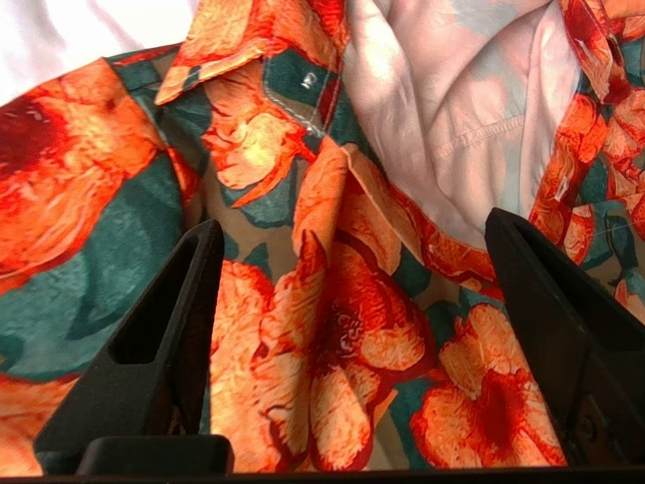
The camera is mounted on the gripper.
Say whether the spot at pixel (138, 107) sits closer to the lens than the spot at pixel (623, 424) does.
[A] No
[B] Yes
[A]
Which is closer to where the photo was taken from, the spot at pixel (136, 364) or the spot at pixel (607, 184)?
[A] the spot at pixel (607, 184)
[B] the spot at pixel (136, 364)
[B]
Distance of the spot at pixel (333, 96) from the lens?
[A] 0.283 m
[B] 0.159 m
[B]
Estimate the true distance between the spot at pixel (136, 364) and the spot at pixel (623, 424).
[A] 0.127 m
[B] 0.087 m
[B]
